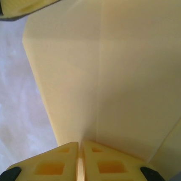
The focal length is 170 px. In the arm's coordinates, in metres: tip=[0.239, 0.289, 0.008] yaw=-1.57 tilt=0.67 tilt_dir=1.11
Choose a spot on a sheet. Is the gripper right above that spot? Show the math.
Sheet: pixel (135, 68)
Going straight down, the gripper lands at: (82, 149)
Gap right in the image ~ 0.027 m
Gap up in the image ~ 0.046 m
Image right, in the arm's axes = (cos(yaw), sin(yaw)) = (cos(-1.57), sin(-1.57)) = (0.001, -1.000)
Image up, in the arm's axes = (-sin(yaw), cos(yaw)) = (1.000, 0.001)
Move = gap right * image right + gap up * image up = 0.027 * (0.001, -1.000) + 0.046 * (1.000, 0.001) = (0.046, -0.027) m
Target = tip + move = (0.239, 0.289) + (0.046, -0.027) = (0.285, 0.262) m
Distance to move = sqrt(0.046**2 + (-0.027)**2) = 0.053 m
Lined up (within 0.02 m)? 0.053 >= 0.02, so no
